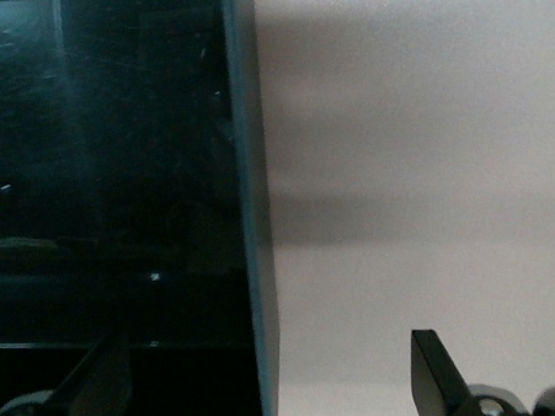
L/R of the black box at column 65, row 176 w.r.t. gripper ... Left.
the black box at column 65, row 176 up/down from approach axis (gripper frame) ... 1.6 inches up.
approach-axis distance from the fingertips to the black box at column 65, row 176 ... 4.4 inches.
